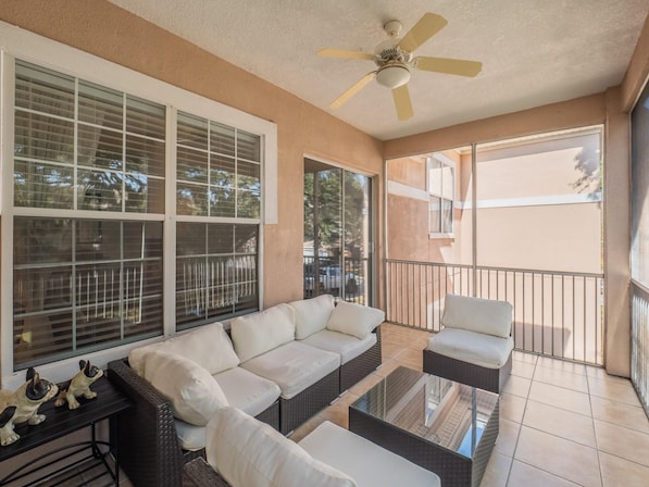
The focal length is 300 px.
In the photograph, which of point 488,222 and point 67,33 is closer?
point 67,33

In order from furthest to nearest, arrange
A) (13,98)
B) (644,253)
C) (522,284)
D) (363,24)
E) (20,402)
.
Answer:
(522,284) → (644,253) → (363,24) → (13,98) → (20,402)

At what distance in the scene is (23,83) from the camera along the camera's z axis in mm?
1788

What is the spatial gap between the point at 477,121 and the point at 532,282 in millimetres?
2280

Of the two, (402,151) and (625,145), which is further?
(402,151)

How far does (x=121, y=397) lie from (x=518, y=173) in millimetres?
4900

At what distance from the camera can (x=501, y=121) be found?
3.82 meters

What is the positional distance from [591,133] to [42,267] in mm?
5309

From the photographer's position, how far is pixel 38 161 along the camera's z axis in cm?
184

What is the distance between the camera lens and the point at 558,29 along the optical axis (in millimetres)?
2190

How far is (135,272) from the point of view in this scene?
7.55 feet

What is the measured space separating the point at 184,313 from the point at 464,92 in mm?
3608

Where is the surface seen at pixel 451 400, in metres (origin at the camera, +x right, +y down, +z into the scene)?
(0.90, 1.11, 2.11)

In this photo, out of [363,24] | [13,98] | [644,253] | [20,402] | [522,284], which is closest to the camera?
[20,402]

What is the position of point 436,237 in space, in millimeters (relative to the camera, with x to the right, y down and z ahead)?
(1950, -109, 5134)

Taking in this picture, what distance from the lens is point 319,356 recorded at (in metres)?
2.53

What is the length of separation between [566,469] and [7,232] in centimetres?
366

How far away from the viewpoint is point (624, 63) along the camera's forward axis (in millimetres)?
2620

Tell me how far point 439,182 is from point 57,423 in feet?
17.1

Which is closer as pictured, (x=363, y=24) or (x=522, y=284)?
(x=363, y=24)

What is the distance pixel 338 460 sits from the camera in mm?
1437

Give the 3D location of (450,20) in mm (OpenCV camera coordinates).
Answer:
(921, -1629, 2116)

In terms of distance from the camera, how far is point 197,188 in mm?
2625
